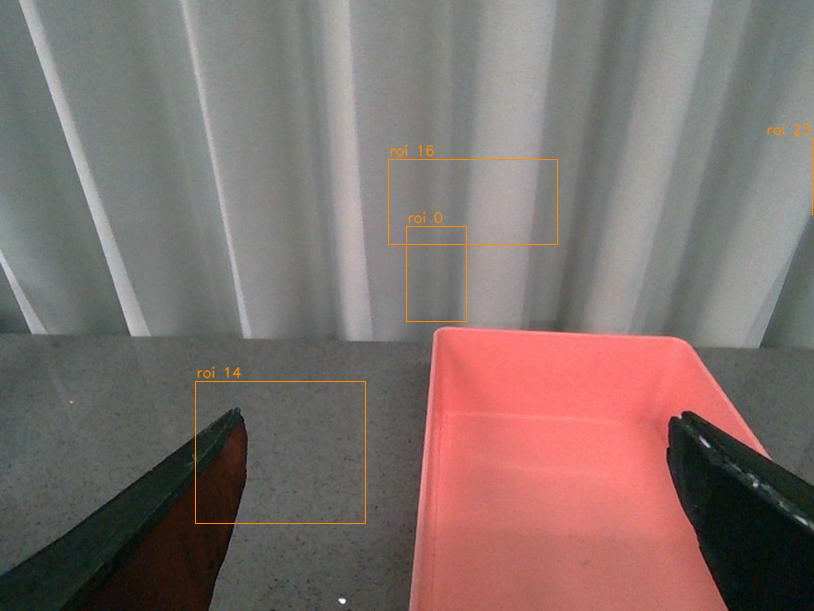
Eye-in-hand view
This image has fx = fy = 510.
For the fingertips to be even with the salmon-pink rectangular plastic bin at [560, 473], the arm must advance 26.3 centimetres.
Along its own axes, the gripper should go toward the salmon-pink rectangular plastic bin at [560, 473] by 13.6 centimetres right and 30.2 centimetres down.
